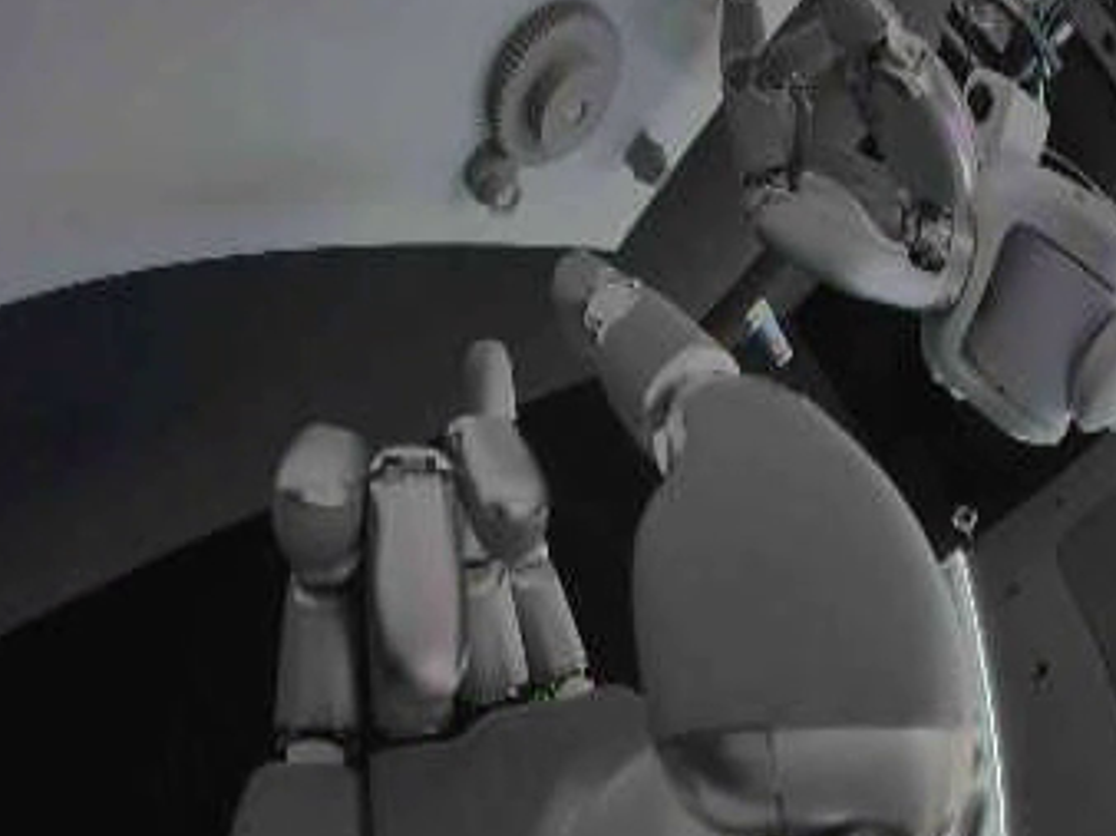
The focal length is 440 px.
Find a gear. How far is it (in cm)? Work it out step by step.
Location: (553, 77)
Edge pixels: (514, 155), (590, 4)
Size in the image = √((590 - 514)² + (155 - 4)²) = 169 px
Actual size ≈ 5.6 cm
Depth = focal length · actual size / size in the image = 440 · 5.6 / 169 = 14.6 cm
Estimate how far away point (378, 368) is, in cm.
23.8
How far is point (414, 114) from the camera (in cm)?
13.3
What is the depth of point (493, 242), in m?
0.22
